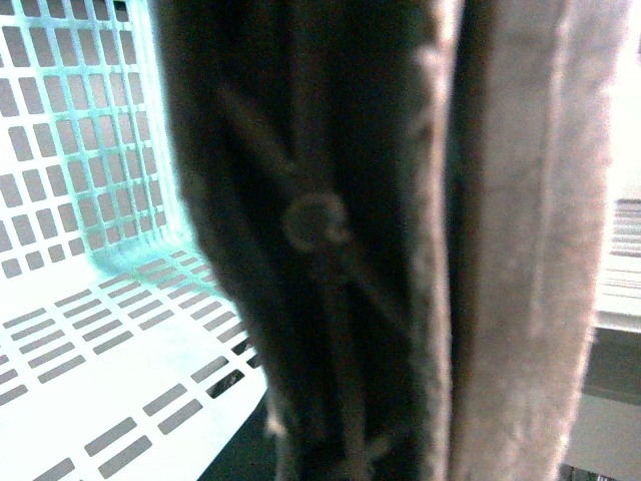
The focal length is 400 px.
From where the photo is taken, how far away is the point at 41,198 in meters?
0.257

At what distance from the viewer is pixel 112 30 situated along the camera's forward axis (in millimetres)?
257

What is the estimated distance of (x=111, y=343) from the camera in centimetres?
23.6

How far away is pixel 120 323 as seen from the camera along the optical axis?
251 millimetres

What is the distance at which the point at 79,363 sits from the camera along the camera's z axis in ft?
0.729

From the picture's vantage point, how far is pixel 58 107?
0.249 meters

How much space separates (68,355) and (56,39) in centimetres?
18.8

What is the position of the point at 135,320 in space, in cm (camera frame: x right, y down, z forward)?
(-11.8, 4.7, 25.3)

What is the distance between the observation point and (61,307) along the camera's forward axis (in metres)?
0.263

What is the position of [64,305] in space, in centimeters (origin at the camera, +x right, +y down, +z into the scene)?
(-17.1, 3.9, 26.5)

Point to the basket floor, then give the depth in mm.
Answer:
(101,342), 237 mm

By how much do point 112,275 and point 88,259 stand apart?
20mm

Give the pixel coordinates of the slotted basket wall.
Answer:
(81, 150)

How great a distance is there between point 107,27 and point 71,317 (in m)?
0.188

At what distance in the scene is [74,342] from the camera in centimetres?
23.7

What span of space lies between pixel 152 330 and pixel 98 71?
0.172 meters
